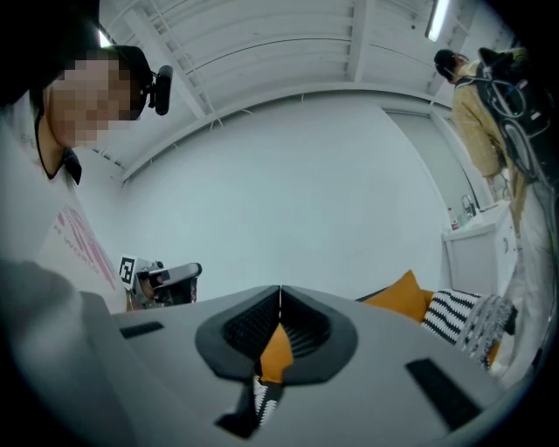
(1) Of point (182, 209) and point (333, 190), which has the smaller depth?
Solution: point (333, 190)
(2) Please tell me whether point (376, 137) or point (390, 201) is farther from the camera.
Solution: point (376, 137)
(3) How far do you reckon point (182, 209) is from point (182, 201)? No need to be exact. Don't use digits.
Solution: four inches
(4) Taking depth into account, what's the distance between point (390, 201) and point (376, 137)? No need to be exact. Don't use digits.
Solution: twenty-five inches
